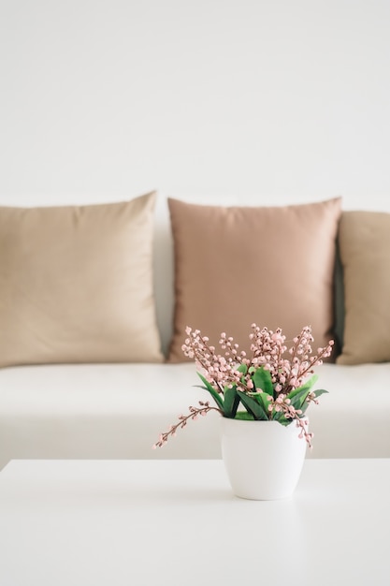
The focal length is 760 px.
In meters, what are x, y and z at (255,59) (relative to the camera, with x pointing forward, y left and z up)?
(3.12, -0.25, 0.96)

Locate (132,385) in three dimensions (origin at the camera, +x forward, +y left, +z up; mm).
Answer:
(2096, 174, -256)

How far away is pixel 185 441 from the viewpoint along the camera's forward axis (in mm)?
1886

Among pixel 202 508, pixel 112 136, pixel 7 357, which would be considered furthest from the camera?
pixel 112 136

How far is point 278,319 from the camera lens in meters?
2.47

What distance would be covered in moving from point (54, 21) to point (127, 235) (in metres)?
1.11

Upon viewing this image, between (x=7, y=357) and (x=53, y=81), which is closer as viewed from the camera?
(x=7, y=357)

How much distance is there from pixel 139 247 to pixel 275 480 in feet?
4.97

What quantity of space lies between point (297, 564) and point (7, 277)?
180cm

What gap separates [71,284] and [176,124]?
0.96 m

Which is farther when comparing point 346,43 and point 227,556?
point 346,43

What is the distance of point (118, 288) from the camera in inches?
99.0

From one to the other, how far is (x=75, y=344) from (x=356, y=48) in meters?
1.71

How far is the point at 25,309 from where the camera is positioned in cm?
247

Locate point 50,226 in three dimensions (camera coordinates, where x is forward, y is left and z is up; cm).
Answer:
(257, 49, 23)

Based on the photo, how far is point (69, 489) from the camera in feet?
4.11

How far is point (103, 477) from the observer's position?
132 cm

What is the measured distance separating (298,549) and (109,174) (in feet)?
7.63

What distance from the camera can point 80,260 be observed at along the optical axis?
8.23 feet

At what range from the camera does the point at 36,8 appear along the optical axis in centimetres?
309

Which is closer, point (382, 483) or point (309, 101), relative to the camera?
point (382, 483)

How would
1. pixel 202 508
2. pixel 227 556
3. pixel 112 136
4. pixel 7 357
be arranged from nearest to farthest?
1. pixel 227 556
2. pixel 202 508
3. pixel 7 357
4. pixel 112 136

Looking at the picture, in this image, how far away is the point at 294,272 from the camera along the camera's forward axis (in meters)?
2.51
